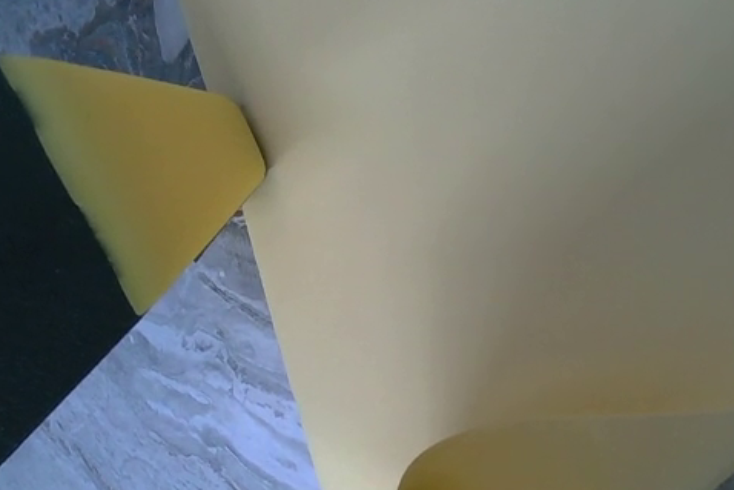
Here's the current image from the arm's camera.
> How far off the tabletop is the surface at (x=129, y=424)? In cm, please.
Measured up from the tabletop, the surface at (x=129, y=424) is at 0.0cm.
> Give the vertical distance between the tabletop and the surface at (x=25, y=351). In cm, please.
Relative to the tabletop, the height of the surface at (x=25, y=351) is 4.9cm.
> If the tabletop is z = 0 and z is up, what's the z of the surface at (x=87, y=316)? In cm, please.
The surface at (x=87, y=316) is 4.1cm above the tabletop.
